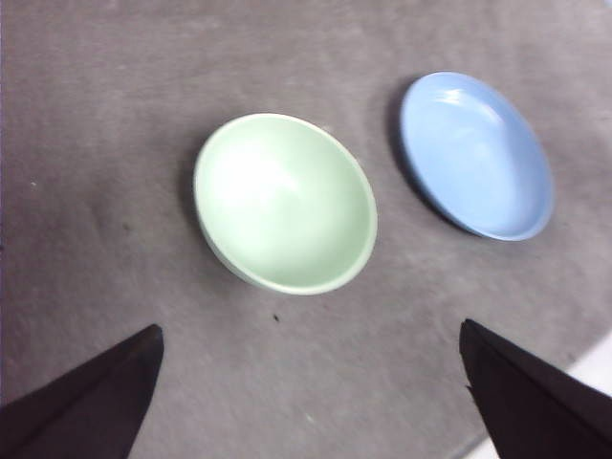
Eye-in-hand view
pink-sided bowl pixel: Pink-sided bowl not found
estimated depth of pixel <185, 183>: 33.5 centimeters
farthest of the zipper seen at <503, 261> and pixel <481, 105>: Not visible
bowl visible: Yes
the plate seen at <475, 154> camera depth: 49.9 centimeters
